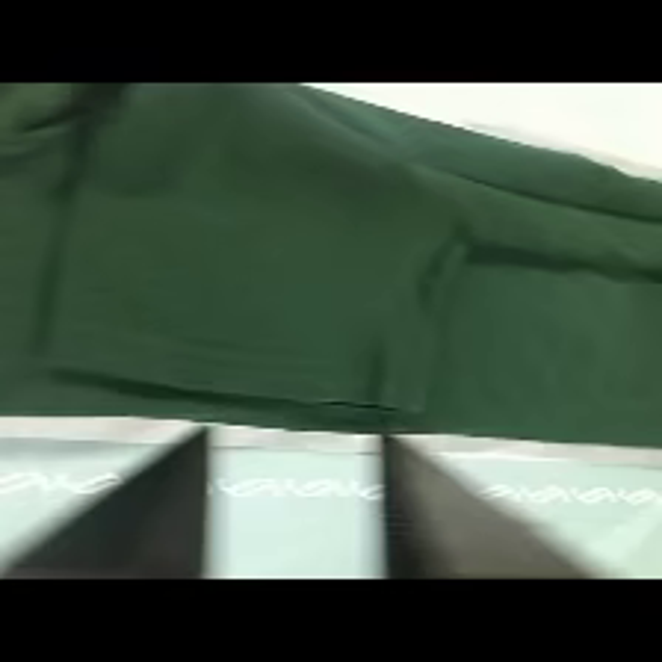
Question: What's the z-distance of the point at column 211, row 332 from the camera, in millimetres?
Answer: 323 millimetres

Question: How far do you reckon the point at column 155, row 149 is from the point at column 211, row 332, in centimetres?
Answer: 8.4 centimetres

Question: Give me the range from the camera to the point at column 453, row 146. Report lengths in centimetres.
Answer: 36.6 centimetres

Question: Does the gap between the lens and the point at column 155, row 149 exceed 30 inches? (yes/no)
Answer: no

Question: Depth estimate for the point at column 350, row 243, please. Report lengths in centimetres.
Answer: 34.5 centimetres

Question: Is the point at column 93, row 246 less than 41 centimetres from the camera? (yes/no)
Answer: yes

